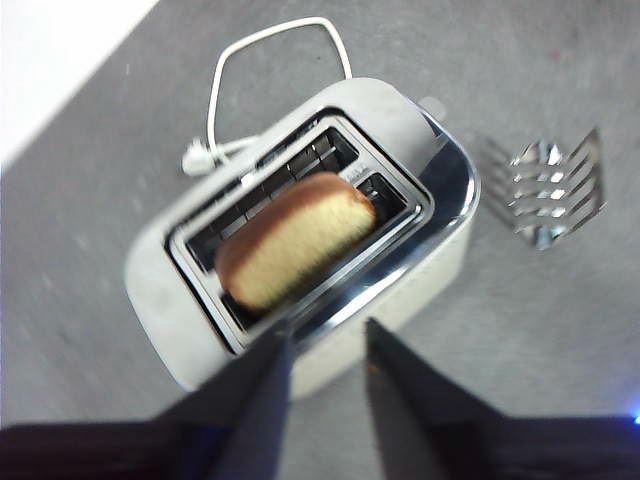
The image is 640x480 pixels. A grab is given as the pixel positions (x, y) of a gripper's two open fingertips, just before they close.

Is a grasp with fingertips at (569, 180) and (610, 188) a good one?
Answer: Yes

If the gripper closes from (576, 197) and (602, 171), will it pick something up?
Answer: No

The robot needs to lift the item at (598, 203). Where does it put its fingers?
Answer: [[572, 186], [606, 187]]

